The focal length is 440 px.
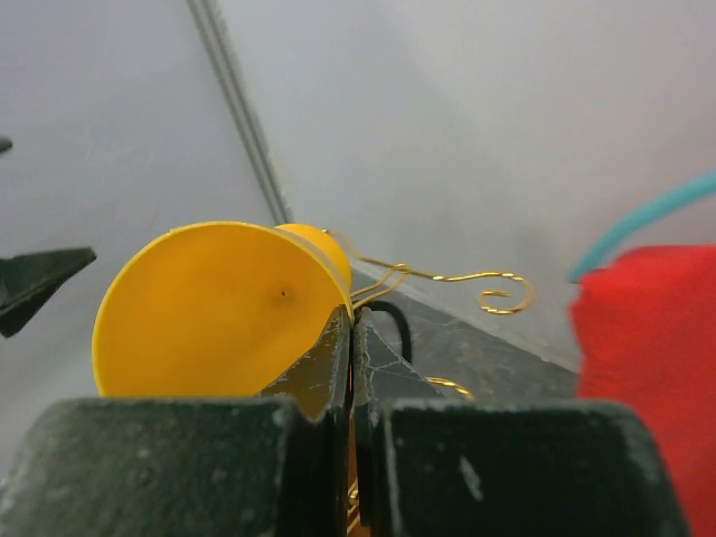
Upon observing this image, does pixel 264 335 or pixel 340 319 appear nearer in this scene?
pixel 340 319

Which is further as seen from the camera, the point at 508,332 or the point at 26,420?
the point at 26,420

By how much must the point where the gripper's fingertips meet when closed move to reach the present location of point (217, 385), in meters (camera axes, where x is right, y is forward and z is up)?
(-0.050, 0.012, -0.026)

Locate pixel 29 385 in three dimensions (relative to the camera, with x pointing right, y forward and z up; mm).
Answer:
(-519, 684, -183)

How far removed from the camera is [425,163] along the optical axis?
1.803 ft

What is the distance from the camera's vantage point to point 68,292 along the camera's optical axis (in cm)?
68.3

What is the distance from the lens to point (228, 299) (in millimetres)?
168

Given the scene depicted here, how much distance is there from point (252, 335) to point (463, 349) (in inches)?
20.30

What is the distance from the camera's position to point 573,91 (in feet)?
1.23

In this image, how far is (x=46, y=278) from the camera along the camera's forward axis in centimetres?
30.9

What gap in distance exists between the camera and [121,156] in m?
0.67

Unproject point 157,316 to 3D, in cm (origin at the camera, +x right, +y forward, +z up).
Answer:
(-6.7, 14.6, -1.5)

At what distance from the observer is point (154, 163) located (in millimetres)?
714

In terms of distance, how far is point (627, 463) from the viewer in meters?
0.03

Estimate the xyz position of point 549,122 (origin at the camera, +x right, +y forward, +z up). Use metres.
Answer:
(0.180, 0.406, 0.138)

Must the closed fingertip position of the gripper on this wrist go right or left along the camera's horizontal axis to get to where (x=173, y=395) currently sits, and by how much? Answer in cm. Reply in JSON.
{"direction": "left", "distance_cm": 6.1}

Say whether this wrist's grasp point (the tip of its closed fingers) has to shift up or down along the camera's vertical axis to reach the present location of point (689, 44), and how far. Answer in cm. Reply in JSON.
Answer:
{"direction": "up", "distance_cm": 17.6}

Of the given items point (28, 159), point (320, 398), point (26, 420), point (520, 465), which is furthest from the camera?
point (26, 420)

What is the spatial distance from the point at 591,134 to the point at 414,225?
28.9 centimetres

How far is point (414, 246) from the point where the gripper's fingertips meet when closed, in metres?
0.53

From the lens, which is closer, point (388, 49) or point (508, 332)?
point (388, 49)

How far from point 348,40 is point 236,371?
1.554 feet

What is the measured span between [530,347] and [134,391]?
1.869ft

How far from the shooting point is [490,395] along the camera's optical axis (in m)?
0.58

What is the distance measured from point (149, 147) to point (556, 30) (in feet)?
1.99

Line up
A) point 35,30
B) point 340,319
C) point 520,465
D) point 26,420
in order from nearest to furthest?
point 520,465 → point 340,319 → point 35,30 → point 26,420

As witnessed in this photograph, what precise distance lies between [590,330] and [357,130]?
1.482 ft
